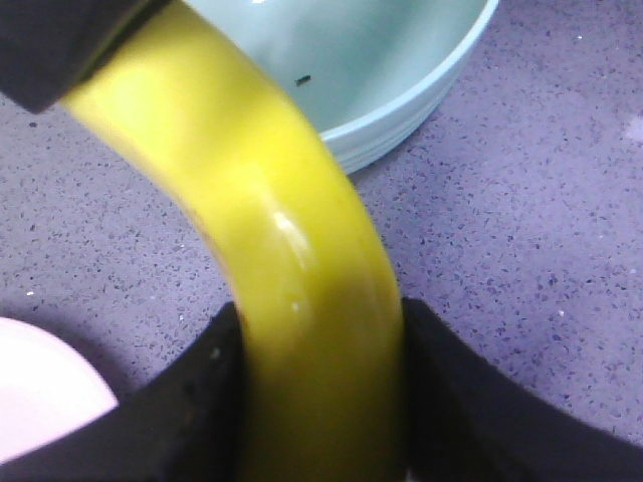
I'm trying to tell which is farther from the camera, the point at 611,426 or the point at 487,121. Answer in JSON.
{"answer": "point at 487,121"}
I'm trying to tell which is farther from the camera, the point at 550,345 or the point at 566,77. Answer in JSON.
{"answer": "point at 566,77"}
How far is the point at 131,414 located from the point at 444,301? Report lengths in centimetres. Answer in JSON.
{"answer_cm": 18}
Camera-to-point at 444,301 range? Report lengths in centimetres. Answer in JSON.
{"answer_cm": 23}
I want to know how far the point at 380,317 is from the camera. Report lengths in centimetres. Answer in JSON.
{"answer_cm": 9}
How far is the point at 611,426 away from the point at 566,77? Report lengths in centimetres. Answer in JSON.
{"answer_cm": 18}
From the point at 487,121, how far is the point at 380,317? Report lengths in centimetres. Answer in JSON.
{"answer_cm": 20}
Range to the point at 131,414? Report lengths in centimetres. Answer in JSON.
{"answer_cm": 7}
